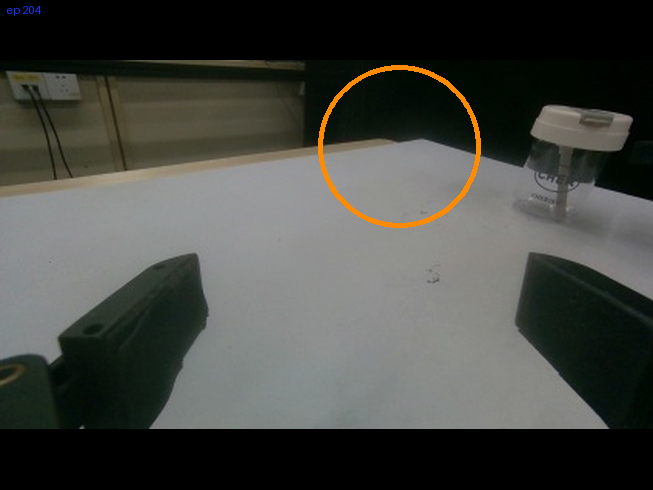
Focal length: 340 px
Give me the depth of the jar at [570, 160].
about 0.345 m
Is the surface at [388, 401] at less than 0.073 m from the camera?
no
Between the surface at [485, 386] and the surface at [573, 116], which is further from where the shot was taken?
the surface at [573, 116]
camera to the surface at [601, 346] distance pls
about 0.066 m
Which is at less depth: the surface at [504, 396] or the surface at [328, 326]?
the surface at [504, 396]
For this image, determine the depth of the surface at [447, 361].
about 0.189 m
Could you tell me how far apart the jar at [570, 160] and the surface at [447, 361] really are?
about 0.287 m
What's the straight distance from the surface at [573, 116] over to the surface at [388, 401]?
about 0.336 m
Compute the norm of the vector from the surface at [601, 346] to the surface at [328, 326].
about 0.152 m
